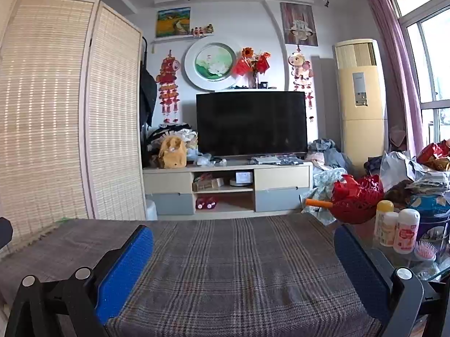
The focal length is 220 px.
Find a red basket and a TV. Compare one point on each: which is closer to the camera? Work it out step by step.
Red basket: pixel (355, 202), depth ≈ 61.4 cm
TV: pixel (250, 122), depth ≈ 212.3 cm
Comparison: 61.4 < 212.3
Closer to the camera: red basket
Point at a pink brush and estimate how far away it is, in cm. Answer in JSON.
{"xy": [426, 249], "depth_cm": 37.0}
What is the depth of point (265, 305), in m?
0.328
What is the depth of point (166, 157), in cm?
176.3
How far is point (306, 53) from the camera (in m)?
2.207
